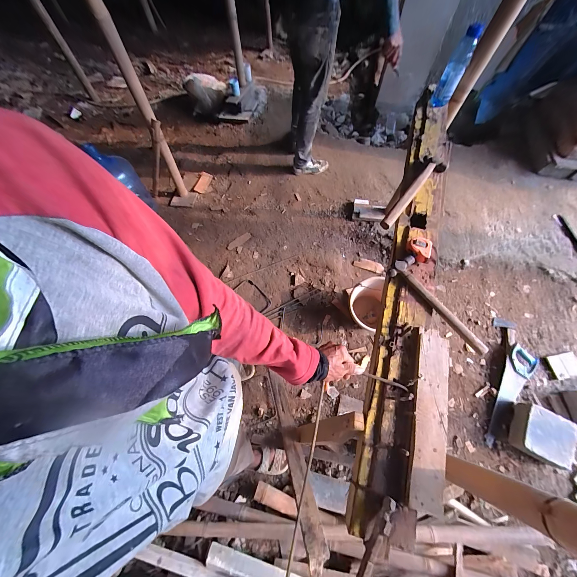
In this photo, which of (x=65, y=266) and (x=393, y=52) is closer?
(x=65, y=266)

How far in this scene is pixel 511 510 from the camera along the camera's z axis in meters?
0.421

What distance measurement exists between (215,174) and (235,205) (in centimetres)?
48.4

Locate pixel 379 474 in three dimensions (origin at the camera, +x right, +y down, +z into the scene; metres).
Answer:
(0.173, 0.352, 0.473)

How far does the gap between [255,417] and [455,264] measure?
150.3 cm

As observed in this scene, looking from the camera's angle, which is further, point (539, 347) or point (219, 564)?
point (539, 347)

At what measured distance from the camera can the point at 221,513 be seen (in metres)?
1.066

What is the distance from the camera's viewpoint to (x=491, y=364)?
1.394 metres

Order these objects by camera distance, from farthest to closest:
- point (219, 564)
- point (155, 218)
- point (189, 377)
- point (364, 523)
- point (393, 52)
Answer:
point (393, 52) → point (219, 564) → point (364, 523) → point (155, 218) → point (189, 377)

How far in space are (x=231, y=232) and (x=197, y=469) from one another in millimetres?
1757

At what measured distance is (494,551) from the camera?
1036 mm

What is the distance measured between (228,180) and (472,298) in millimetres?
2123

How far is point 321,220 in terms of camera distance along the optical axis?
1821mm

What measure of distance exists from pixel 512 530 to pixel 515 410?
51.6 centimetres

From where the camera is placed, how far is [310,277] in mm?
1611

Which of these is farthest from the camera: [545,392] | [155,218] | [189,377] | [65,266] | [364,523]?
[545,392]

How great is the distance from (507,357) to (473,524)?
83.6cm

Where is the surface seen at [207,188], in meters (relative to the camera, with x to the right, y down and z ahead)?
(-0.736, -0.904, 2.251)

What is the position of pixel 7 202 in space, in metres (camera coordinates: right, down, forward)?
(-0.170, -0.052, 0.150)

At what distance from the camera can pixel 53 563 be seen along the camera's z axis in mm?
166

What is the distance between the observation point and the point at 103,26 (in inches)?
44.22

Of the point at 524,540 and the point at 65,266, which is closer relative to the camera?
the point at 65,266

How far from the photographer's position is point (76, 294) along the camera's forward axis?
6.55 inches
